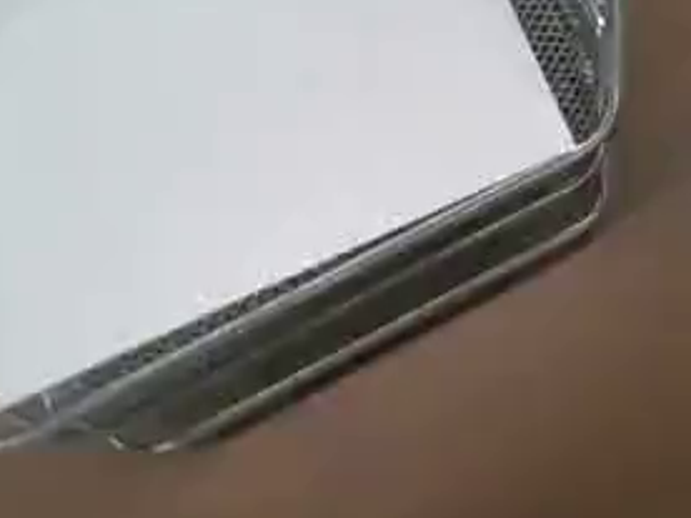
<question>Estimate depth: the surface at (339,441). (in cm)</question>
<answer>Roughly 47.6 centimetres.</answer>
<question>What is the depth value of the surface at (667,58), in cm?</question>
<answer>I'd estimate 46.3 centimetres.</answer>
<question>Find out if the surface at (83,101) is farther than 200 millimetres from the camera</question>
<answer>Yes.</answer>
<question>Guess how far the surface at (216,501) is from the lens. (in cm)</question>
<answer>Looks like 48.3 centimetres.</answer>
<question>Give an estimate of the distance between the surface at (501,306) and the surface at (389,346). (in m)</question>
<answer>The distance is about 0.058 metres.</answer>
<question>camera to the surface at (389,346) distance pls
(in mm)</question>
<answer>Looks like 475 millimetres.</answer>
